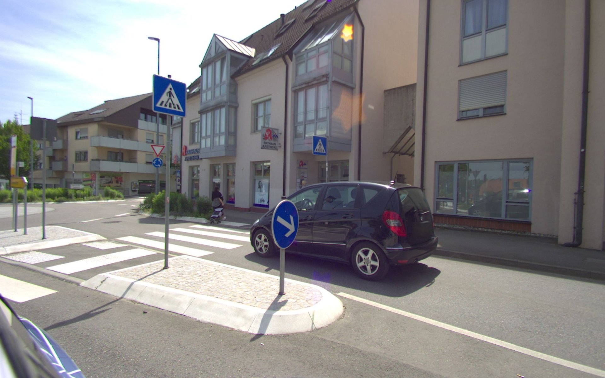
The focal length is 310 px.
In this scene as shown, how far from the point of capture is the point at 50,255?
711cm

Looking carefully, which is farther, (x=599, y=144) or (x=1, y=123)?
(x=1, y=123)

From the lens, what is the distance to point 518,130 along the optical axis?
31.3ft

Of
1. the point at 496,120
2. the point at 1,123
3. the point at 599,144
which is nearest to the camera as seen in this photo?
the point at 599,144

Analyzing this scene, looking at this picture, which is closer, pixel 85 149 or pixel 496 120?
pixel 496 120

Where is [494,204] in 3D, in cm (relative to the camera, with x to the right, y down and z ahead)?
(632, 52, 1012)

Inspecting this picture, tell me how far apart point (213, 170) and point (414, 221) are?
17.8m

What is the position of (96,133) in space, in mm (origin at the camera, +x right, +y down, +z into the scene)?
(-24446, -6408, 38194)

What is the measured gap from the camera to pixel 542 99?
915 centimetres

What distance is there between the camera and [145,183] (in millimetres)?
43534

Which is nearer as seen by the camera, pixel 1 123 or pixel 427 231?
pixel 427 231

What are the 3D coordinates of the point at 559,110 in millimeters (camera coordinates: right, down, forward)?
(7360, -2113, 8849)

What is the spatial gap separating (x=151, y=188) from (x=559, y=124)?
45317mm

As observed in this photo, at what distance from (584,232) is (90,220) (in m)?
18.7

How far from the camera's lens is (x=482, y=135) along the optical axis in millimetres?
10284

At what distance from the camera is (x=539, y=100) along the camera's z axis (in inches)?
362

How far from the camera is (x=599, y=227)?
696 centimetres

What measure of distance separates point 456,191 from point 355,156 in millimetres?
4624

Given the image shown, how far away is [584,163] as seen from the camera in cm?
717

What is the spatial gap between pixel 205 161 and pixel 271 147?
788cm

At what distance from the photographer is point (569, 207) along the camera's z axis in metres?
8.67

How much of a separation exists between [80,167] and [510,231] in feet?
150

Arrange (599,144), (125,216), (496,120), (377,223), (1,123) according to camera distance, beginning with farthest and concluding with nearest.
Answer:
1. (1,123)
2. (125,216)
3. (496,120)
4. (599,144)
5. (377,223)
